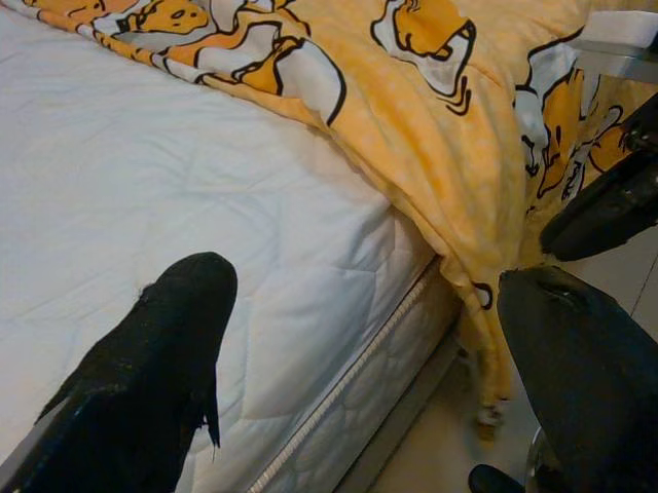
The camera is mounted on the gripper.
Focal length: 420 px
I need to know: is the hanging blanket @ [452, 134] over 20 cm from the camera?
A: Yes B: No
A: Yes
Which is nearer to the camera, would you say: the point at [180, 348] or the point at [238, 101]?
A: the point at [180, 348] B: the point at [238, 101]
A: the point at [180, 348]
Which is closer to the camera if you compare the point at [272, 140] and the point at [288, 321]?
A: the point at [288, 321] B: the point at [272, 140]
A: the point at [288, 321]
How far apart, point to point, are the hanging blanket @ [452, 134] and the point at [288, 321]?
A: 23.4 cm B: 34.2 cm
A: 23.4 cm
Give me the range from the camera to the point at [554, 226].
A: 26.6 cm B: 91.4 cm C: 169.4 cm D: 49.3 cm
A: 26.6 cm
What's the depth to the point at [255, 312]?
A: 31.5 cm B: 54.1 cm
A: 31.5 cm
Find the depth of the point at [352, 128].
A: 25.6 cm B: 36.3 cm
B: 36.3 cm
